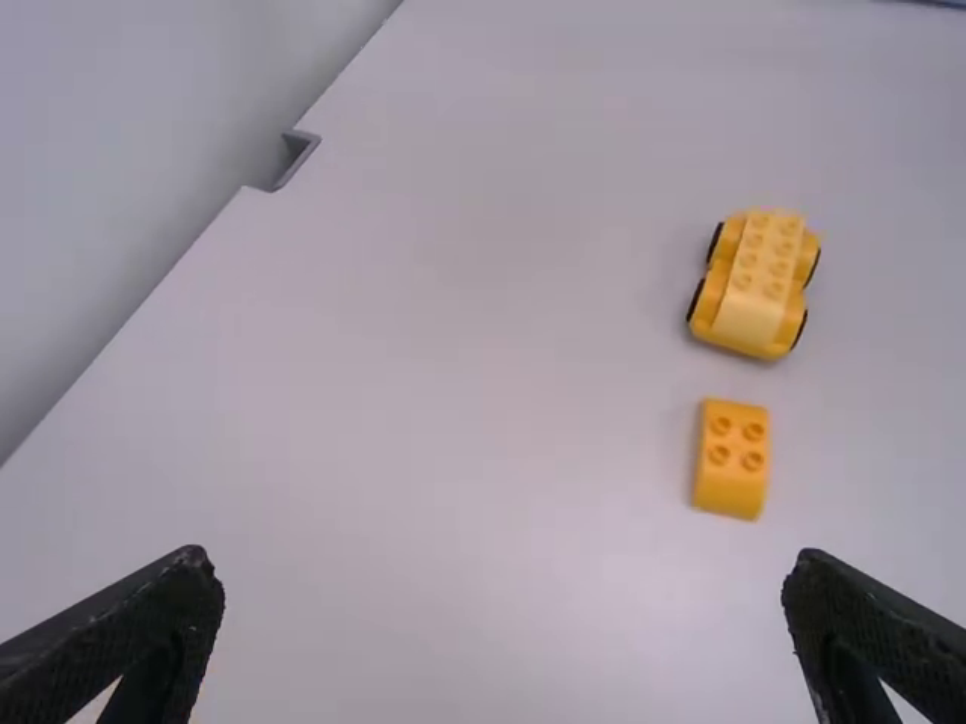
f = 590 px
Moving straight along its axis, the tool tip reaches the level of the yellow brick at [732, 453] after 0.174 metres.
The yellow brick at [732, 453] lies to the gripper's right.
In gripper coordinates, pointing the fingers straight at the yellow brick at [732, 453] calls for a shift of 0.117 metres to the right and 0.095 metres down.
